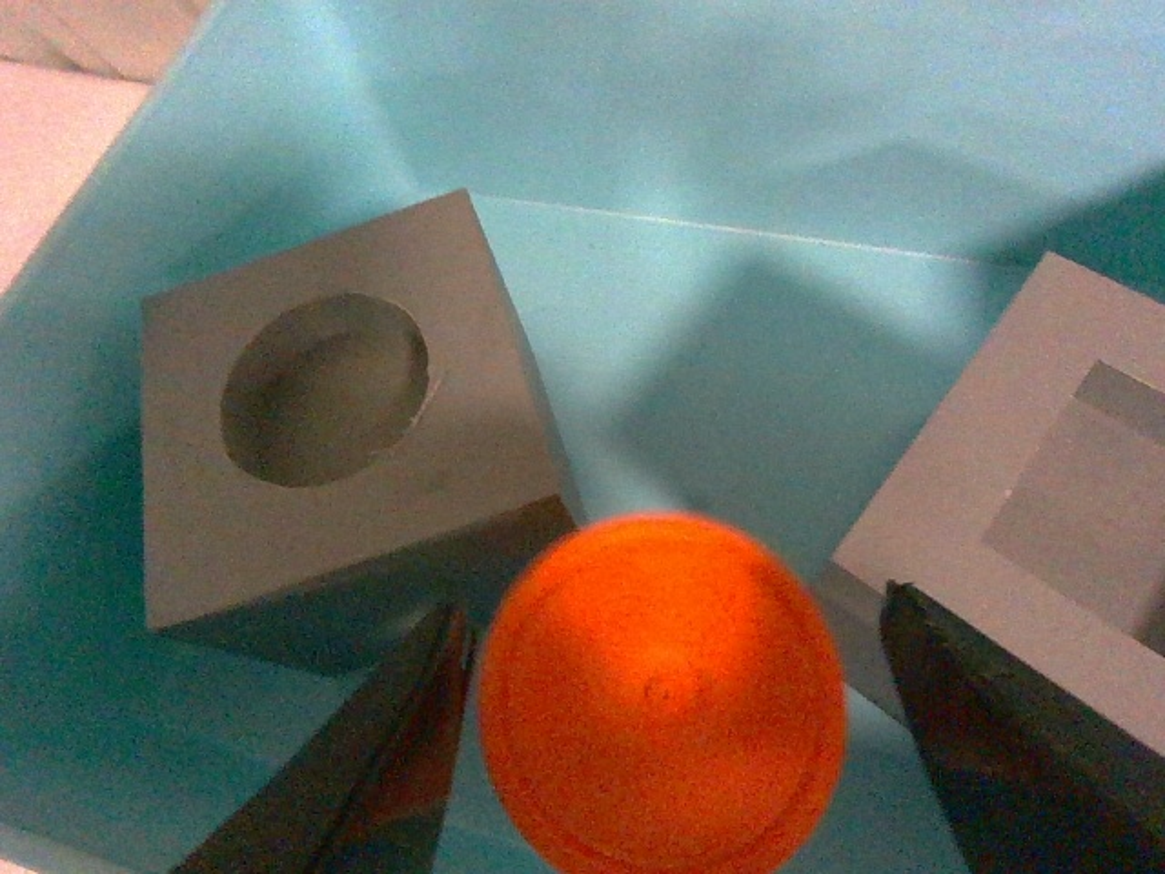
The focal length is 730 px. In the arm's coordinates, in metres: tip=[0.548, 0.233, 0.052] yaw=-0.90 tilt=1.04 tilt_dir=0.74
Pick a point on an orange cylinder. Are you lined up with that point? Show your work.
Orange cylinder: pixel (659, 694)
Where the gripper would land if lowered vertically: (640, 608)
Offset right in the picture ~ 0.002 m
Offset up in the picture ~ -0.012 m
Picture right, in the arm's axes = (cos(yaw), sin(yaw)) = (cos(-0.90), sin(-0.90)) = (0.622, -0.783)
Picture up, in the arm's axes = (-sin(yaw), cos(yaw)) = (0.783, 0.622)
Move = offset right * picture right + offset up * picture up = 0.002 * (0.622, -0.783) + (-0.012) * (0.783, 0.622) = (-0.008, -0.009) m
Target = tip + move = (0.548, 0.233) + (-0.008, -0.009) = (0.540, 0.224) m
Distance to move = sqrt((-0.008)**2 + (-0.009)**2) = 0.012 m
Lined up (within 0.02 m)? 0.012 < 0.02, so yes
